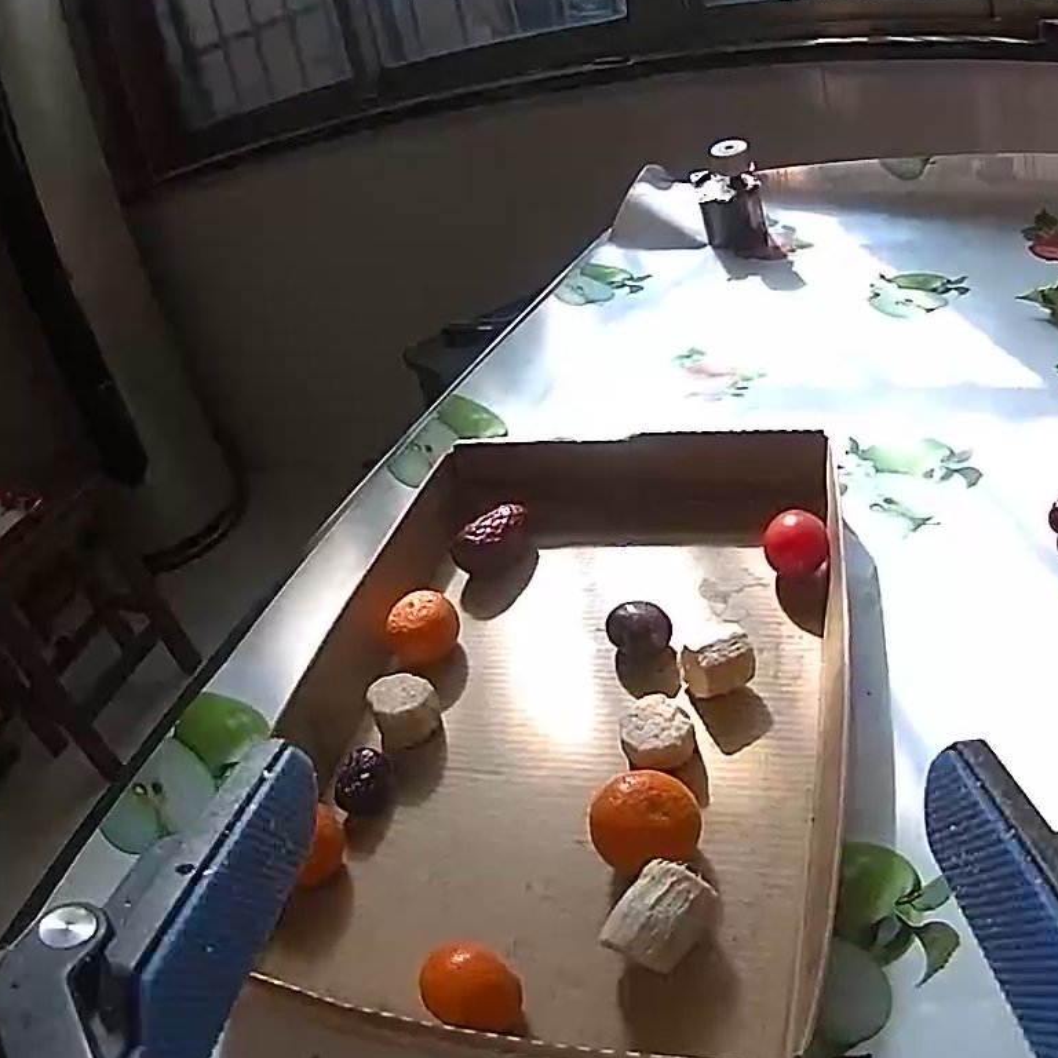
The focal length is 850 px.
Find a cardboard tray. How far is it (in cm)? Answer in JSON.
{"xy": [477, 850], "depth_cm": 28.3}
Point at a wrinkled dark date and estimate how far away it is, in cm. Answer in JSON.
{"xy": [492, 539], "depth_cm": 39.9}
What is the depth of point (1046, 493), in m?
0.387
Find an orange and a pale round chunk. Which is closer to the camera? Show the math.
Orange: pixel (645, 820), depth ≈ 25.1 cm
Pale round chunk: pixel (653, 726), depth ≈ 29.6 cm
Compare the depths: 25.1 < 29.6
Closer to the camera: orange
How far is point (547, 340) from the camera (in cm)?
61.0
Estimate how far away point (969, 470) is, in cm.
41.6
